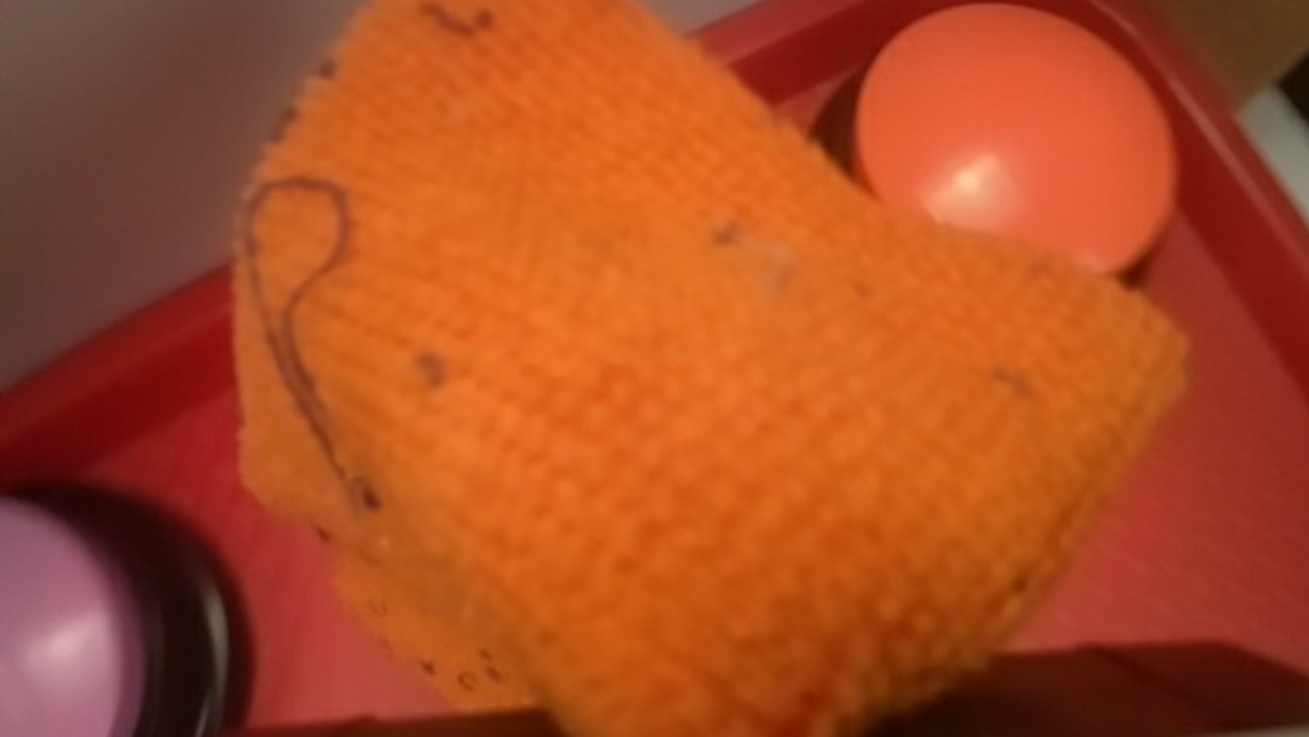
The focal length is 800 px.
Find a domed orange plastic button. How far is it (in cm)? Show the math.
Position in the image: (1015, 126)
Edge pixels: (866, 74), (1178, 177)
Apparent size = sqrt((1178 - 866)**2 + (177 - 74)**2) = 329 px
True size ~ 7.2 cm
Depth = focal length * true size / apparent size = 800 * 7.2 / 329 = 17.5 cm
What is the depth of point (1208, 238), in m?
0.203
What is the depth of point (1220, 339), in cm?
20.0
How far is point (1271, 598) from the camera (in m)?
0.189
